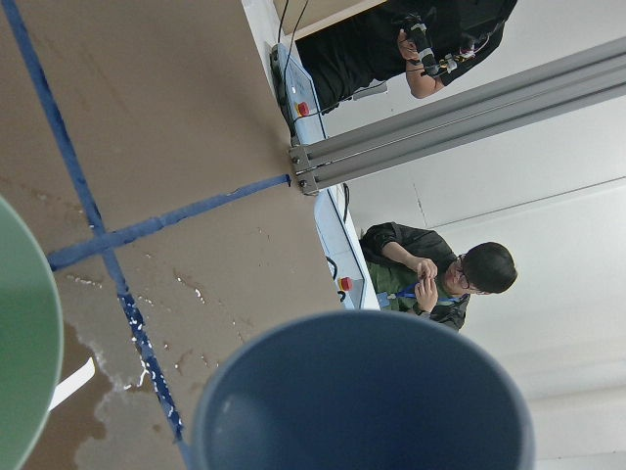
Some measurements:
Query: the spot at (x=106, y=175) or the spot at (x=434, y=43) nearer to camera
Result: the spot at (x=106, y=175)
Query: Work out how far the spot at (x=424, y=219) is from the camera's viewpoint.
Result: 250.9 cm
Query: Which lies at the greater depth: the spot at (x=78, y=150) or the spot at (x=454, y=314)?
Result: the spot at (x=454, y=314)
